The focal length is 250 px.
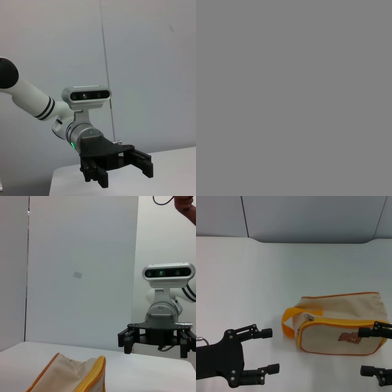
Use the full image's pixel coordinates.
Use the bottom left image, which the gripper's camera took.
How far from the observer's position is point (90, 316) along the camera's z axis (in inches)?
36.45

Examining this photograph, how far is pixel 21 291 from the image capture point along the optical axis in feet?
2.99

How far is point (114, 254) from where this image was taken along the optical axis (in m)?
0.90

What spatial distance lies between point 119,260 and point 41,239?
29.7cm

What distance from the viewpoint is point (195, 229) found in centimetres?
157.7

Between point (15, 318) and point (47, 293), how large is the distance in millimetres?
149

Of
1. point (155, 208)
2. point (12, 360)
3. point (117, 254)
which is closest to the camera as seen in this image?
point (12, 360)

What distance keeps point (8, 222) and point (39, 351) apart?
17.08 inches

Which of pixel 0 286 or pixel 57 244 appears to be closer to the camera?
pixel 0 286

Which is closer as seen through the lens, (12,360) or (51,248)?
(12,360)

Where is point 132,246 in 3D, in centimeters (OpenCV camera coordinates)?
(12.1, -16.9, 89.2)

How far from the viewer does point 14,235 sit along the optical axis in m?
0.83

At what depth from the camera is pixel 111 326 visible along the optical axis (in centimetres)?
91.8

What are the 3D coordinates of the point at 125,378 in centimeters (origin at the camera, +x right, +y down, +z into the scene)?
(7.0, 21.9, 65.2)

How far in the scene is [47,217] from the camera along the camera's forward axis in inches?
35.63

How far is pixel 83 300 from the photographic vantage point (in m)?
0.93

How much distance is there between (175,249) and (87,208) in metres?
0.88

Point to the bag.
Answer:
[71,377]
